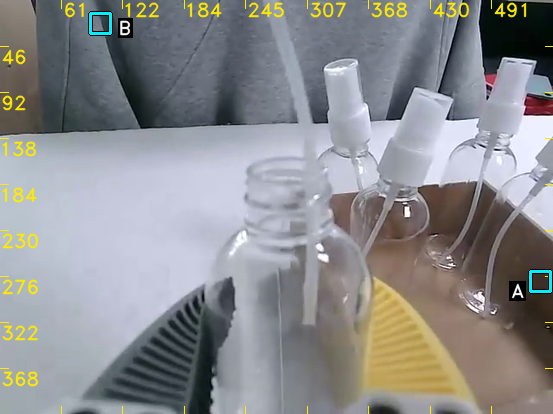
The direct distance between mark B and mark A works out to 462 millimetres.
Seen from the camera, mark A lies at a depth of 259 millimetres.
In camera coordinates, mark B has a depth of 412 millimetres.
